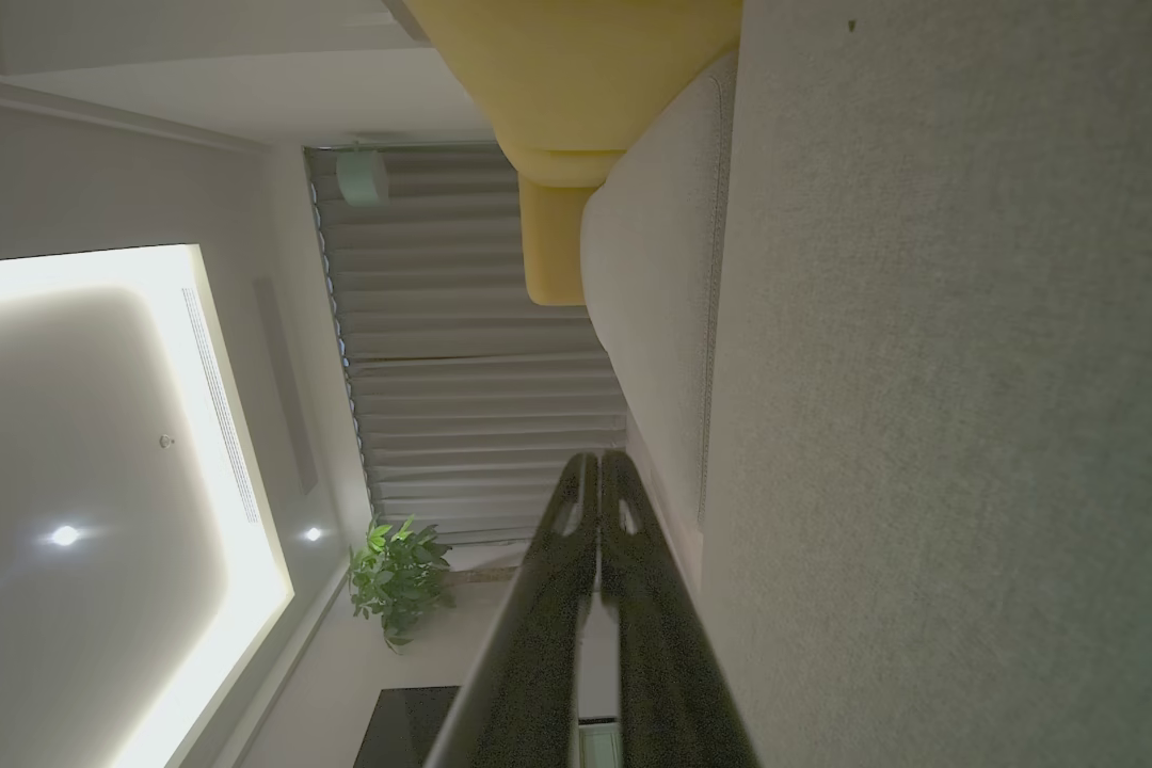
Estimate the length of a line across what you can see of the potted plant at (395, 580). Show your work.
True size ≈ 71.2 cm
Edges: (355, 614), (440, 544)
Size in pixels = √((440 - 355)² + (614 - 544)²) = 110 px
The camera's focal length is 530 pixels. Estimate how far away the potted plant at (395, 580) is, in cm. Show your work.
Depth = focal length × true size / size in pixels = 530 × 71.2 / 110 = 343.1 cm
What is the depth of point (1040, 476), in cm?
12.2
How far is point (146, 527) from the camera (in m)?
2.45
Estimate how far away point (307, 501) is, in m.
3.84
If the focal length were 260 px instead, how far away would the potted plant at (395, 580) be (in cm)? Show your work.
Depth = focal length × true size / size in pixels = 260 × 71.2 / 110 = 168.3 cm
